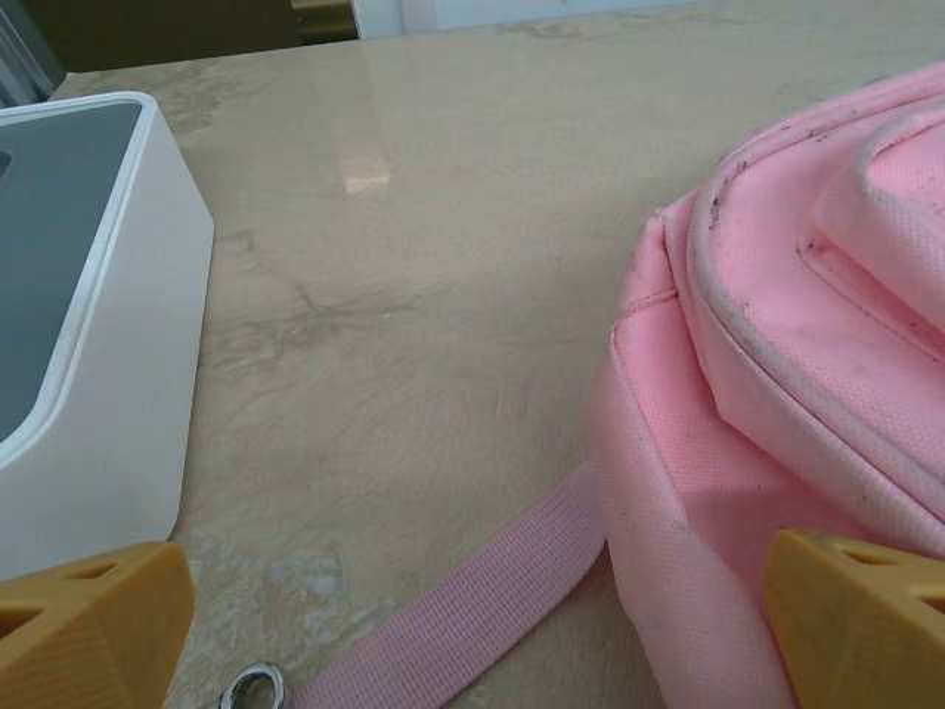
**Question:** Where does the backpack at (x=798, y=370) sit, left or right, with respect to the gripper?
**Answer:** right

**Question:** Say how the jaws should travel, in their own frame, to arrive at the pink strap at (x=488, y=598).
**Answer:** 0.1 inches to the right / 2.0 inches down / 1.5 inches forward

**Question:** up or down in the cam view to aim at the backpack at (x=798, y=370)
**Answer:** up

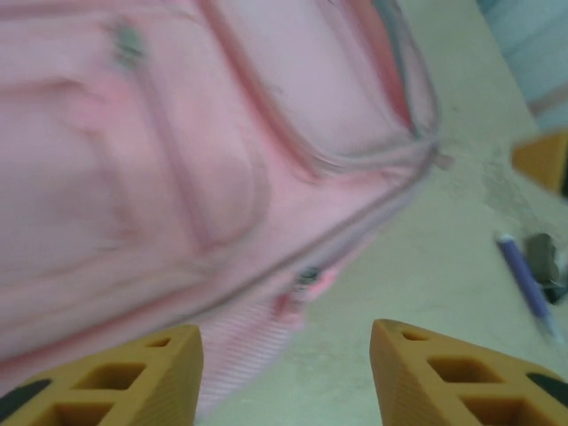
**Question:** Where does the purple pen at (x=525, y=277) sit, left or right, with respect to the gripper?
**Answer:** right

